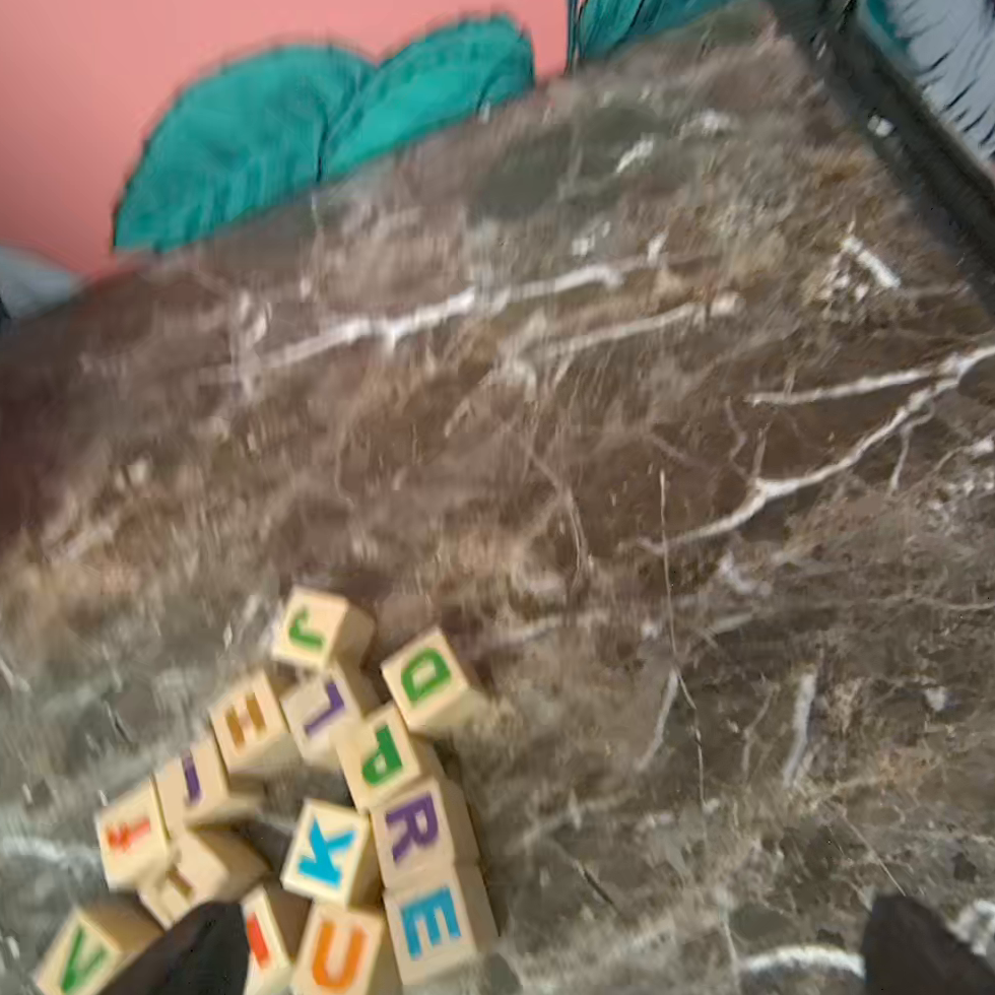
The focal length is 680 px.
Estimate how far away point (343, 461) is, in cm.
37.7
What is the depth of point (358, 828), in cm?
26.7
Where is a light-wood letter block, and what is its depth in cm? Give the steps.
Location: (348, 972)
Edge pixels: (301, 948), (397, 971)
Apparent size = √((397 − 301)² + (971 − 948)²) = 99 px
Physical size ≈ 3.6 cm
Distance from the camera = focal length × physical size / apparent size = 680 × 3.6 / 99 = 24.7 cm
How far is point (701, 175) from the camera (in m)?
0.40
